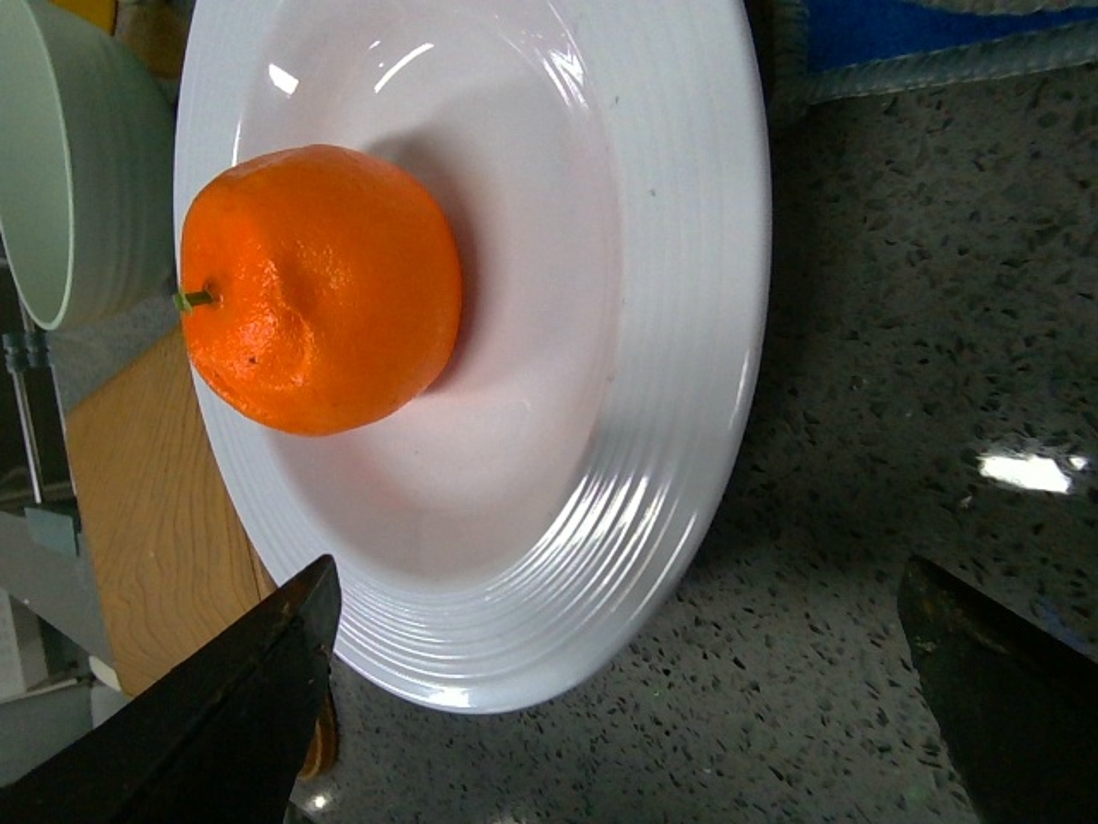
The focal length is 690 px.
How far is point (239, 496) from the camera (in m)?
0.236
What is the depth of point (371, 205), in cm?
15.9
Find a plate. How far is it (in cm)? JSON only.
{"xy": [508, 524], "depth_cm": 16.8}
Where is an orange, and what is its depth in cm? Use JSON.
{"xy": [318, 249], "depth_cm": 15.0}
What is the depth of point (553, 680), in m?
0.142
